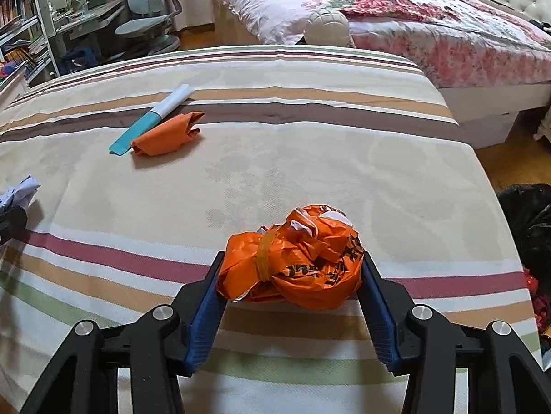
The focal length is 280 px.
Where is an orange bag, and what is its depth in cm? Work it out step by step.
Location: (307, 262)
Opposite edges: (226, 247), (361, 262)
Size in the image = √((361 − 226)² + (262 − 247)²) = 136 px
Physical size ≈ 4.9 cm
Distance from the camera = focal length × physical size ÷ size in the image = 280 × 4.9 ÷ 136 = 10.1 cm
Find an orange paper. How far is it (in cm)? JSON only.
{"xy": [173, 132], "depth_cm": 18.5}
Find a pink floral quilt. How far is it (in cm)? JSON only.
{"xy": [463, 42], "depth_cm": 64.5}
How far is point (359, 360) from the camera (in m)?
0.105
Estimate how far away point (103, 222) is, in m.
0.151
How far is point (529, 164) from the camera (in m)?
1.148
